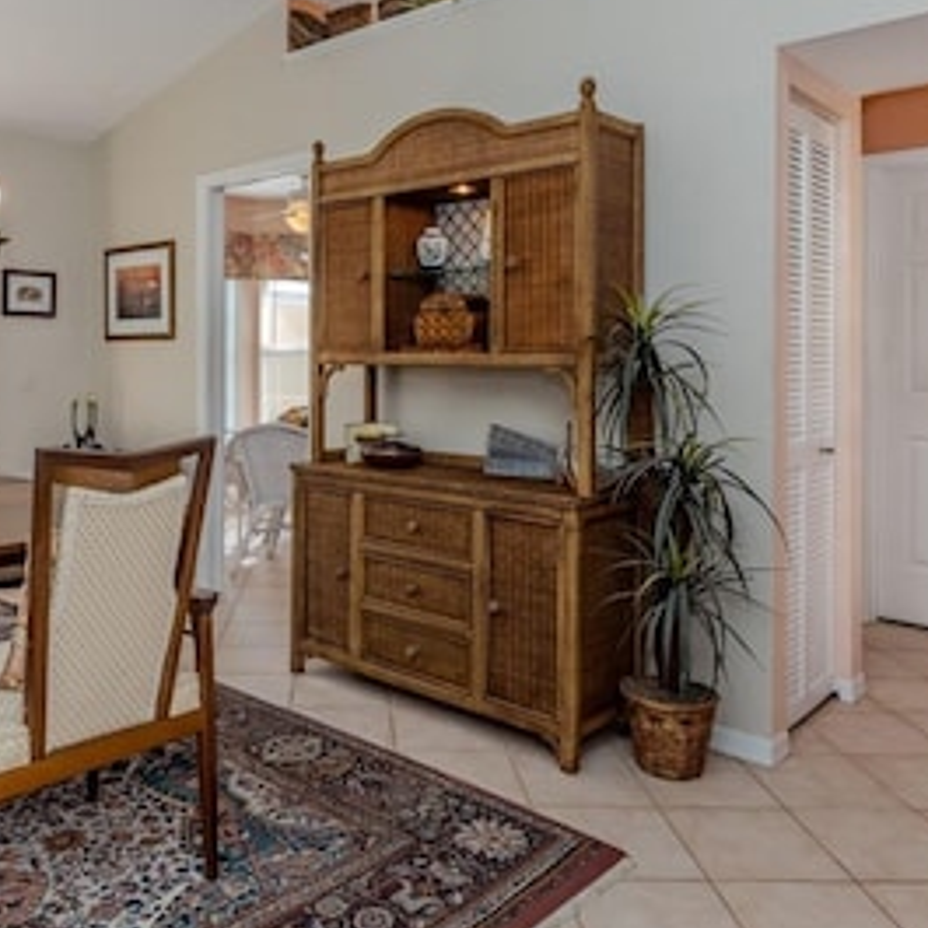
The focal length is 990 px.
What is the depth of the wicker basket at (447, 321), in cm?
346.7
